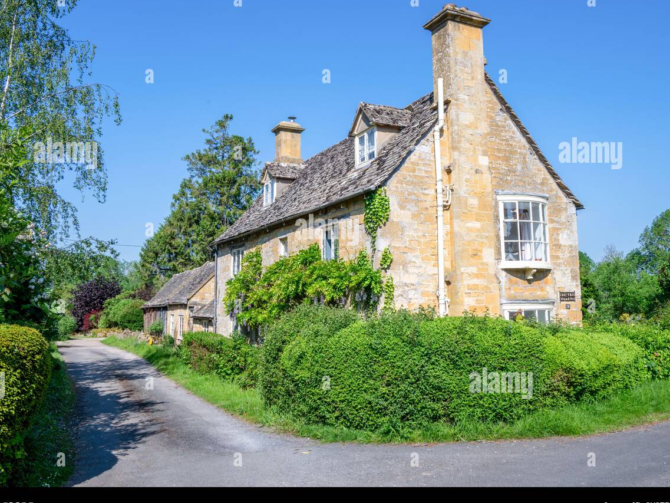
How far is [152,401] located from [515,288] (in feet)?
37.6

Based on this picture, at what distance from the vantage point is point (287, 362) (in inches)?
417

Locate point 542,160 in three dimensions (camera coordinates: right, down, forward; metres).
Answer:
(6.91, -3.04, 16.85)

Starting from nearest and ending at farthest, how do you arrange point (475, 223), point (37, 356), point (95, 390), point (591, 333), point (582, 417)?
point (37, 356), point (582, 417), point (591, 333), point (475, 223), point (95, 390)

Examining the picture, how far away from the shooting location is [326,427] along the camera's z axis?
9761 millimetres

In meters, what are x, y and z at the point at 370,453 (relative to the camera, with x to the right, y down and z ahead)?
(0.61, 3.43, 8.48)

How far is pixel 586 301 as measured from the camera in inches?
956

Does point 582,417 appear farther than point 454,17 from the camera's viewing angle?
No

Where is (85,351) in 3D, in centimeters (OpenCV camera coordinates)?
(-1781, 710, 3538)

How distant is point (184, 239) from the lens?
46.3 m

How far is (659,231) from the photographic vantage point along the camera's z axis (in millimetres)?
79050

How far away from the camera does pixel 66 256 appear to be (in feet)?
54.1

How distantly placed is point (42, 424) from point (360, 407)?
6.06m

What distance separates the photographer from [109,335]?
52.1m

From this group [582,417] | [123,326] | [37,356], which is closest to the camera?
[37,356]

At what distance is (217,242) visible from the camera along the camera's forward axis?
990 inches

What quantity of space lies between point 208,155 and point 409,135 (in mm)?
33265

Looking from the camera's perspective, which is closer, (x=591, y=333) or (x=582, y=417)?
(x=582, y=417)

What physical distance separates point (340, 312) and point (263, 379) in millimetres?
2484

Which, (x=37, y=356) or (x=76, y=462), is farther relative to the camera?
(x=76, y=462)

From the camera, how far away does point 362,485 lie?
6866mm

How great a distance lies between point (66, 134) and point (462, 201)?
42.8 ft

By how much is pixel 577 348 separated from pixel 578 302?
5993 millimetres
